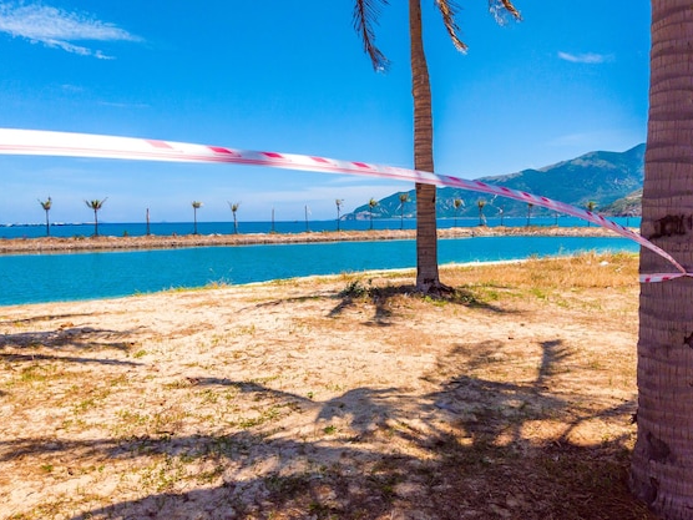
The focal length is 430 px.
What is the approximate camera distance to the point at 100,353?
235 inches

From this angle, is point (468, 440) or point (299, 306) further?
point (299, 306)

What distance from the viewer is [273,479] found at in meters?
2.95

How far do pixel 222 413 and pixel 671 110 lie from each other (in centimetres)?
408

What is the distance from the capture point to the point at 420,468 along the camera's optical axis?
3071 millimetres

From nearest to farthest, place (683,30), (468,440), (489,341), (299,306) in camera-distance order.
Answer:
(683,30)
(468,440)
(489,341)
(299,306)

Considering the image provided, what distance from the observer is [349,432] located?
11.9ft

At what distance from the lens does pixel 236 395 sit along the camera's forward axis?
14.8 ft

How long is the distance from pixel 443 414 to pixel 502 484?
3.60ft

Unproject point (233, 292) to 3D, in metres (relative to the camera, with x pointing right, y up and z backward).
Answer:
(-3.03, -0.87, -11.61)

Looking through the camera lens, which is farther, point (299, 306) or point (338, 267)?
point (338, 267)

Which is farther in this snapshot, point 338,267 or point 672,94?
point 338,267

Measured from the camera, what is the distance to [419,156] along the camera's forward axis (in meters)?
9.51

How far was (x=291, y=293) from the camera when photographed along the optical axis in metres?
10.7

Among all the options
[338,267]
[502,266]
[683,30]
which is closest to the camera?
[683,30]

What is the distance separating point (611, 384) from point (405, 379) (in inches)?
86.7

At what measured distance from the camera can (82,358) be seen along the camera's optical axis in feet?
18.9

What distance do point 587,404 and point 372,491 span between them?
2.53 meters

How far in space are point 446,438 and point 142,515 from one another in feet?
7.35

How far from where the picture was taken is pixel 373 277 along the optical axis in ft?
44.9

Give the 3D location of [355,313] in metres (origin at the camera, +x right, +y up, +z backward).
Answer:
(0.18, -1.02, -8.28)

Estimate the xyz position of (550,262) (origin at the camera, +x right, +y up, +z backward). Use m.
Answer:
(7.83, -0.10, -16.73)

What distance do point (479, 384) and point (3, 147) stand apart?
447cm
